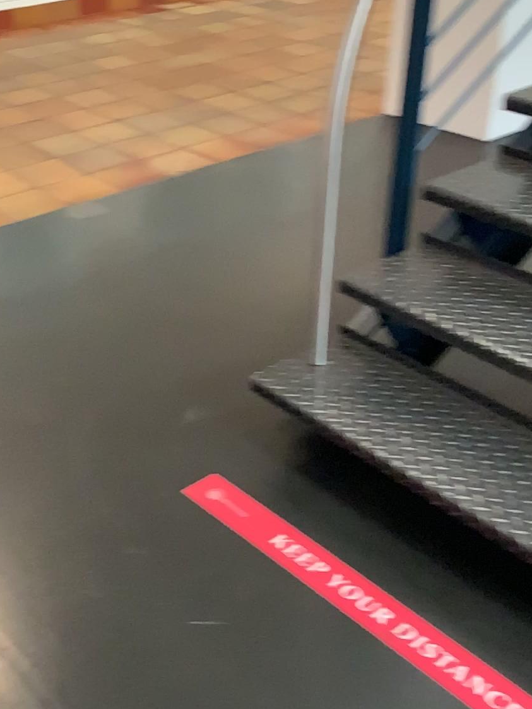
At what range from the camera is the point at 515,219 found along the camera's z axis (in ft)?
7.99

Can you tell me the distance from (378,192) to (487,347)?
5.55 ft

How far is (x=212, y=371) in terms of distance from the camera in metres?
2.78

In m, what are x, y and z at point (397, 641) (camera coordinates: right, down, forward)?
(0.25, 0.54, 1.95)

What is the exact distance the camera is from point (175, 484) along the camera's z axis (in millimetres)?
2337

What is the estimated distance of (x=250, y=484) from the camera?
7.68 feet

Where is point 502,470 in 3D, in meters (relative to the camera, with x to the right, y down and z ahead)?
(0.48, 0.24, 2.12)

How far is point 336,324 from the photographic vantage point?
255 centimetres

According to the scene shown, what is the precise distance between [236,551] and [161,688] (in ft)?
1.30

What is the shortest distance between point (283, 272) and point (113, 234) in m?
0.66

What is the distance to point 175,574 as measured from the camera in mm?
2080

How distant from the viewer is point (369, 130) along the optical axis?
470 centimetres

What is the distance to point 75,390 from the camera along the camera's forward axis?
267cm

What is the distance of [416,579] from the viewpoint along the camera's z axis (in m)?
2.09

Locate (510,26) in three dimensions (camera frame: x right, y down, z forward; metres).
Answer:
(1.01, -1.36, 4.19)
